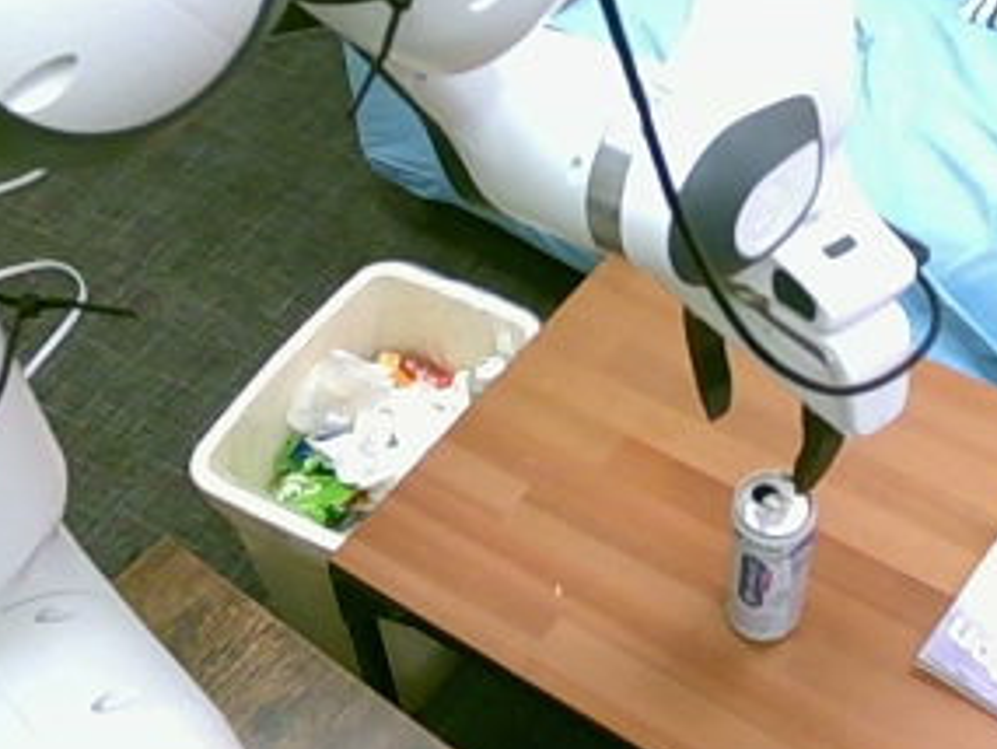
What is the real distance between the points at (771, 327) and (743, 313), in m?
0.025
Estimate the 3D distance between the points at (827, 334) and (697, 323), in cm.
16.1
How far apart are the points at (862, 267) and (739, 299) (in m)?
0.101
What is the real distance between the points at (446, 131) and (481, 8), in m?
0.231
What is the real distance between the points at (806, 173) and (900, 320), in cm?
12.4
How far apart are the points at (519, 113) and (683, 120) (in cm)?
8.4
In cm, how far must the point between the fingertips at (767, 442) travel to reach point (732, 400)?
4.1
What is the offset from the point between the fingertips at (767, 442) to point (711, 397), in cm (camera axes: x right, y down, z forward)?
-3.5, -2.9, 1.1
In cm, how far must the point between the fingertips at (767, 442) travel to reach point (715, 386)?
4.9
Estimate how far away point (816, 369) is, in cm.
76.8
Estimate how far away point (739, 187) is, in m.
0.619
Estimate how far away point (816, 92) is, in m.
0.672
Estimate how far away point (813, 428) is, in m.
0.815
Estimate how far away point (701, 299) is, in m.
0.845
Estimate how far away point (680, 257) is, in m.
0.632
